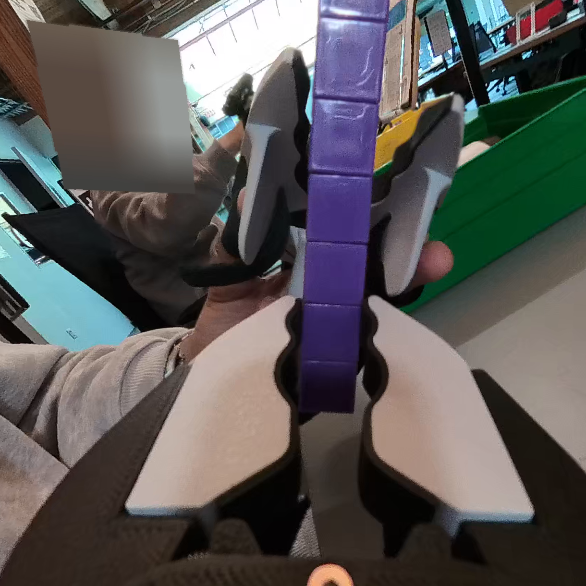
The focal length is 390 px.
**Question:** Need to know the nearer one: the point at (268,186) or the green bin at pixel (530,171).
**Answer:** the point at (268,186)

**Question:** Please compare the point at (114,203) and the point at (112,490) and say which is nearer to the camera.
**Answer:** the point at (112,490)

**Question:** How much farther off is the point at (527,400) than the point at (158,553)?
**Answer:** ~15.3 cm

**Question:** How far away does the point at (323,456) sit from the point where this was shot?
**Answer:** ~26.5 cm

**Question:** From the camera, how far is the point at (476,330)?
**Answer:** ~28.9 cm

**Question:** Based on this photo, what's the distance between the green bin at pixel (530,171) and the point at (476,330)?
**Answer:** ~15.7 cm

